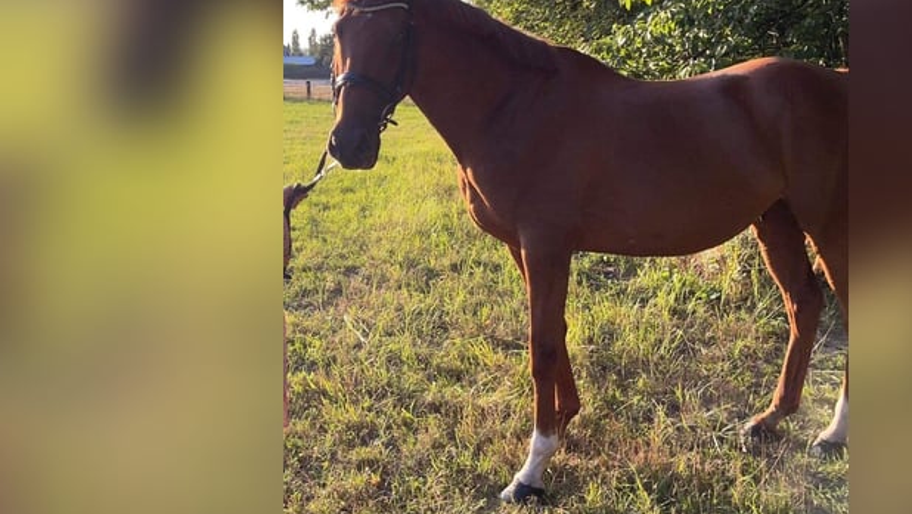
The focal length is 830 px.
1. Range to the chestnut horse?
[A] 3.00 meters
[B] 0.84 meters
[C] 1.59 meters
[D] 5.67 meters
A
